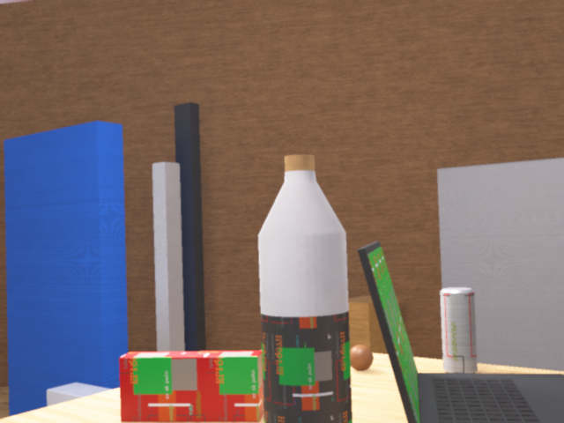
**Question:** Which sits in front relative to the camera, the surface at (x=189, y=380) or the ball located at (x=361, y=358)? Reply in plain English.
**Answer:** The surface at (x=189, y=380) is closest.

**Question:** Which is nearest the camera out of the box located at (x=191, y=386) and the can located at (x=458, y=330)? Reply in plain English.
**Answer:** The nearer one is the box.

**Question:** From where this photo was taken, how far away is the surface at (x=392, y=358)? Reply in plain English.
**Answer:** The camera is 66.9cm from the surface at (x=392, y=358).

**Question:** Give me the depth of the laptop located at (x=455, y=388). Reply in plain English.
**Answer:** 89.0cm, roughly.

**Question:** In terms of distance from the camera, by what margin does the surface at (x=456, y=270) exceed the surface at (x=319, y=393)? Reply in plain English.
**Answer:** Close to 189.7cm.

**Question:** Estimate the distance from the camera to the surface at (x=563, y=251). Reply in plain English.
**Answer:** Around 226.7cm.

